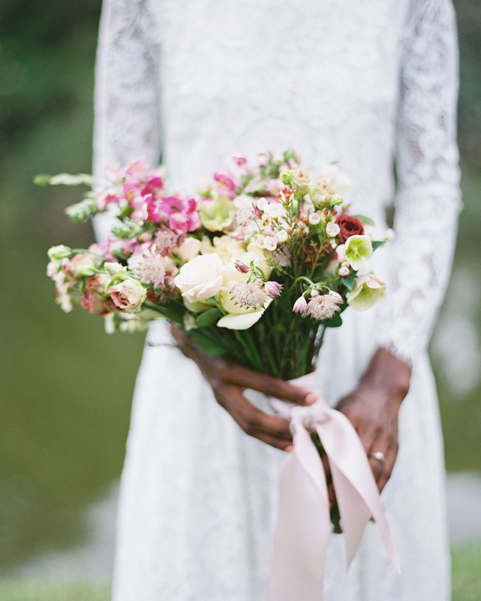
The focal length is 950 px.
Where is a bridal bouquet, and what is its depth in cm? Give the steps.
Location: (246, 312)
Endpoints: (142, 160), (394, 564)
Apparent size = √((394 − 142)² + (564 − 160)²) = 476 px
Real size ≈ 52.6 cm
Distance = focal length × real size ÷ apparent size = 950 × 52.6 ÷ 476 = 105.0 cm
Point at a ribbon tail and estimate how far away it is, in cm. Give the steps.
Location: (353, 484)
Endpoints: (329, 408), (398, 572)
Apparent size = √((398 − 329)² + (572 − 408)²) = 178 px
Real size ≈ 20.3 cm
Distance = focal length × real size ÷ apparent size = 950 × 20.3 ÷ 178 = 108.3 cm
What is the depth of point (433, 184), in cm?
125.5
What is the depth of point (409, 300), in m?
1.213
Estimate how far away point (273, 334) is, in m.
1.072
